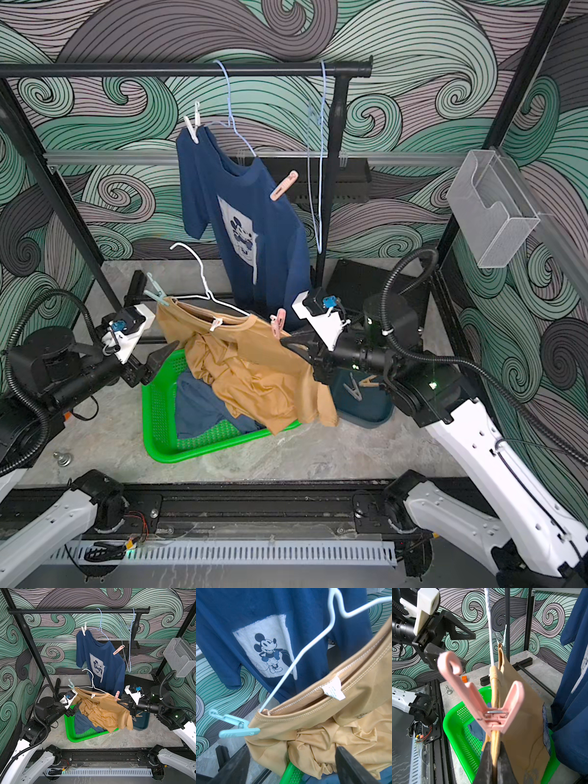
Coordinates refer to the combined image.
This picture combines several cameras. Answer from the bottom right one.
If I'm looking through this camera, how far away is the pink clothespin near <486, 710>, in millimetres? Around 80 mm.
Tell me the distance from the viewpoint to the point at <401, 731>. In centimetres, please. Around 52.5 cm.
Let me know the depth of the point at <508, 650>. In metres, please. Around 0.617 m.
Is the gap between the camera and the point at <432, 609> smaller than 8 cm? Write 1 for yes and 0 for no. 0
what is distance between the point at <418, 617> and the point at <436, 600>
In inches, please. Around 1.6 in.
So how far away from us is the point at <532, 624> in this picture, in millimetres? Around 785 mm.
